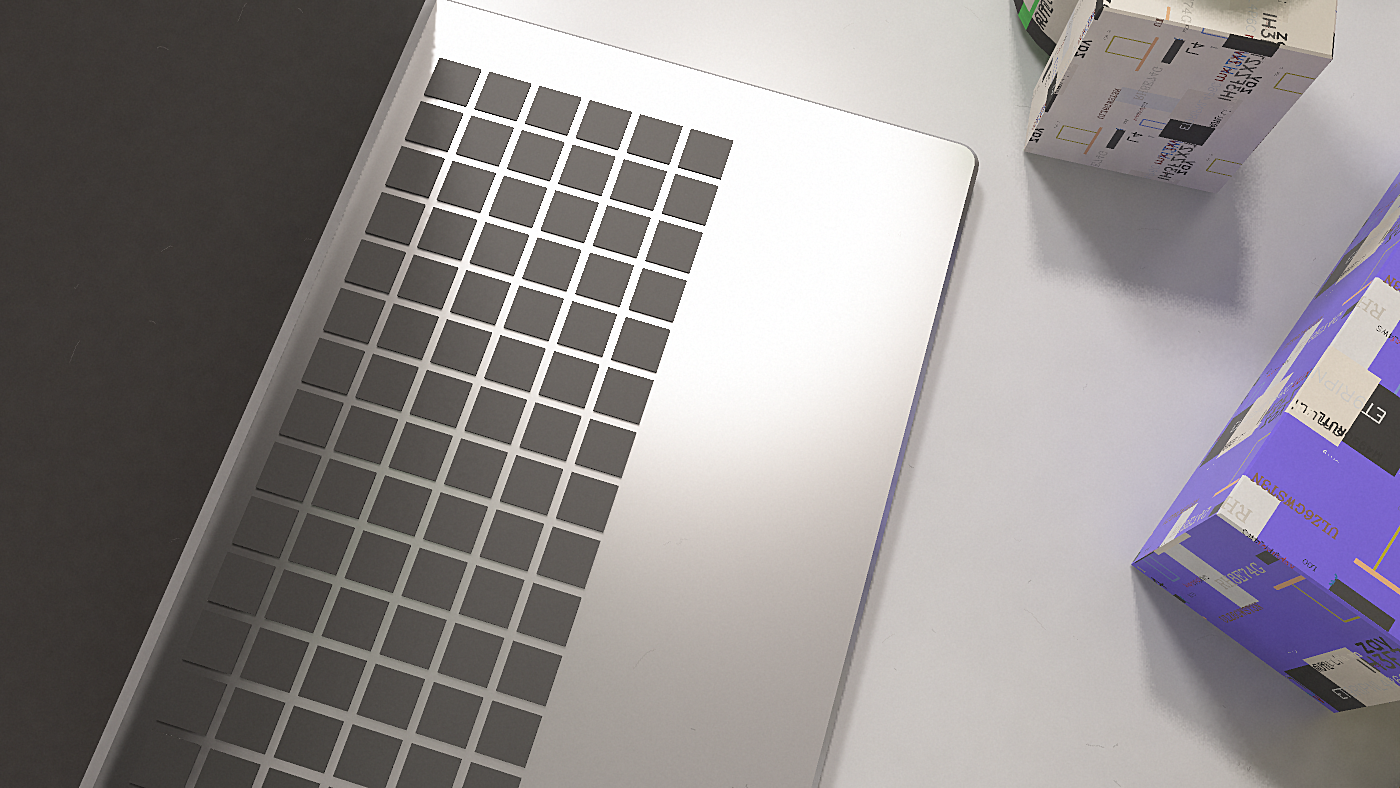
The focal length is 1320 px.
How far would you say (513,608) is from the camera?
0.413m

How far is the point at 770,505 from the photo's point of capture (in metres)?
0.427

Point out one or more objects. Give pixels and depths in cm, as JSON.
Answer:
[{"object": "laptop", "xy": [439, 399], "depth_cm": 43.4}]

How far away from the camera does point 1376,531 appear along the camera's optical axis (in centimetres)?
37.0

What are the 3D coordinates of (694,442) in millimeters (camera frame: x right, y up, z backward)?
(-2, -16, -433)

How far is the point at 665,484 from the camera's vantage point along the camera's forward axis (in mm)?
428

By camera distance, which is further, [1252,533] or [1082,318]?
[1082,318]

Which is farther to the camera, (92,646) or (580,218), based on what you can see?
(580,218)

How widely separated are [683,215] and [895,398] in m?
0.097

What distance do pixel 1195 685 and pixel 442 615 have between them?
0.794ft

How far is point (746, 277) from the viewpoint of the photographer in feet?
1.487

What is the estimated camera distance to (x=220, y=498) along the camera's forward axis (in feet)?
1.384

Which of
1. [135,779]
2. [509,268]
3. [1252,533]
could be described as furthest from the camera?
[509,268]

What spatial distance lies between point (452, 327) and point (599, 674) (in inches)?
4.95

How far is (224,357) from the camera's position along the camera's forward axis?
0.403m

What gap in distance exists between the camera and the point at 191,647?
406 millimetres

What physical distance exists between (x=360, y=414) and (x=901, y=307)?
0.607ft

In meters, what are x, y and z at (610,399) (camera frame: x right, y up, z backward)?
(-0.030, -0.002, -0.436)
